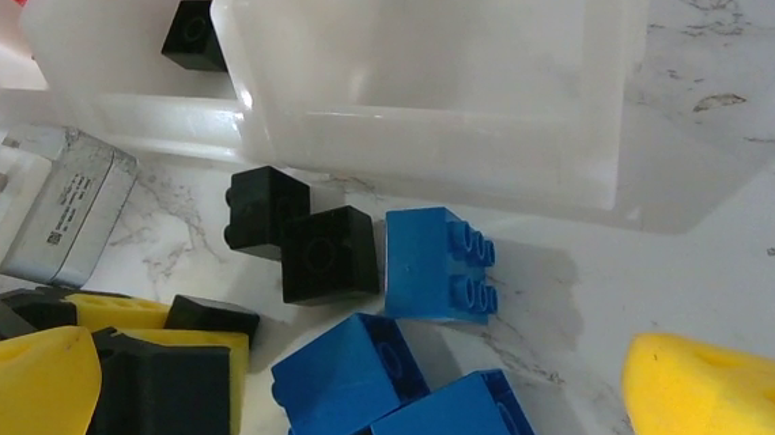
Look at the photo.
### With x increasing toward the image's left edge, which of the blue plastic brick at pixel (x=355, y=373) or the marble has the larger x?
the blue plastic brick

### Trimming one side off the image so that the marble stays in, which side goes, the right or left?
left

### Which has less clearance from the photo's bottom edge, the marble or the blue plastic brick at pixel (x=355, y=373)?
the blue plastic brick

